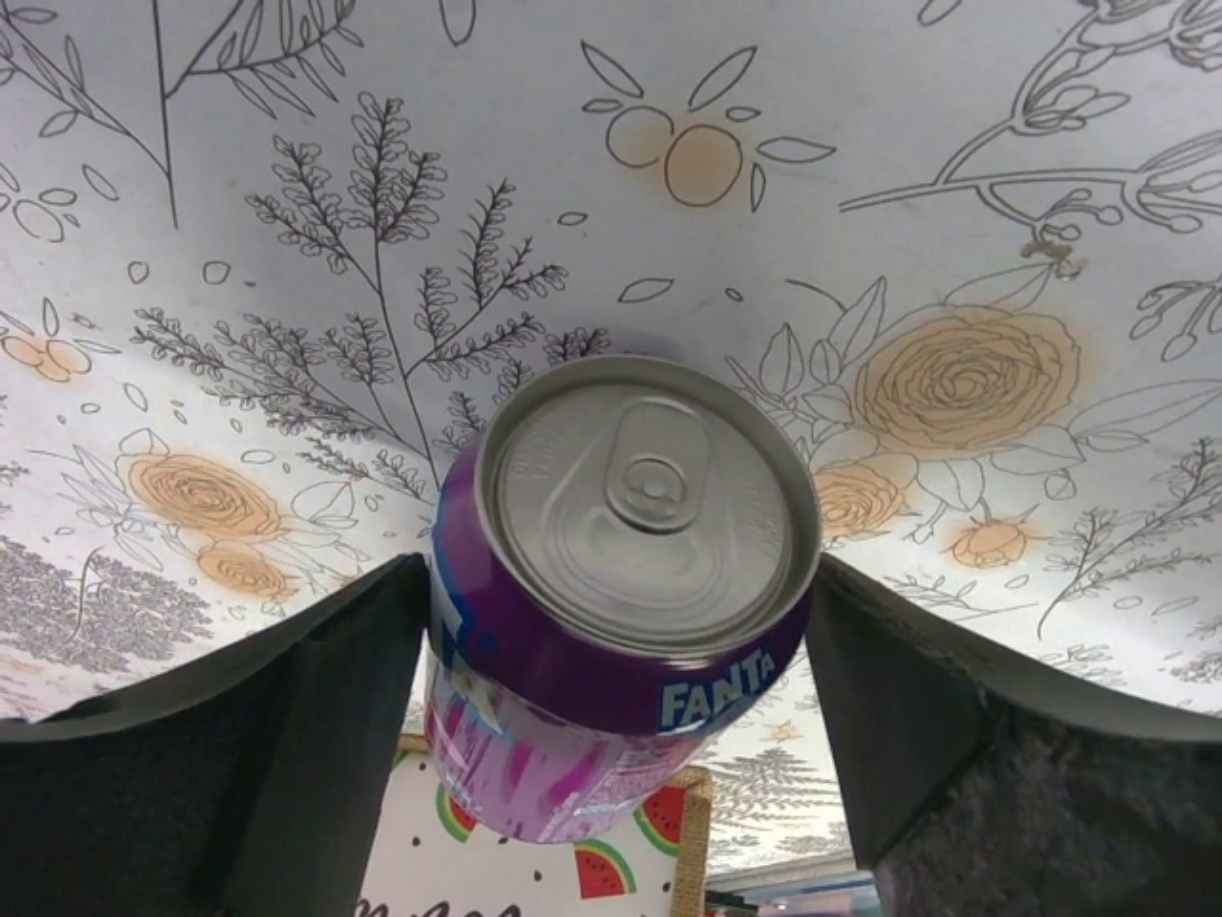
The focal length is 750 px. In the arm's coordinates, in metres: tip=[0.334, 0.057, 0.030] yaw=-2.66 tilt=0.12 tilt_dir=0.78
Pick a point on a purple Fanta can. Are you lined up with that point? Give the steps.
Purple Fanta can: at (625, 530)
Spot straight below the gripper: (614, 560)
Error right in the picture ≈ 0.004 m
Error up in the picture ≈ 0.038 m
Picture right, in the arm's axes = (cos(yaw), sin(yaw)) = (cos(-2.66), sin(-2.66)) = (-0.886, -0.463)
Picture up, in the arm's axes = (-sin(yaw), cos(yaw)) = (0.463, -0.886)
Move = error right × picture right + error up × picture up = 0.004 × (-0.886, -0.463) + 0.038 × (0.463, -0.886) = (0.014, -0.036) m
Goal = tip + move = (0.334, 0.057) + (0.014, -0.036) = (0.348, 0.021) m
Length of the move = √(0.014² + (-0.036)²) = 0.039 m
Lined up (within 0.02 m)? 0.039 ≥ 0.02, so no
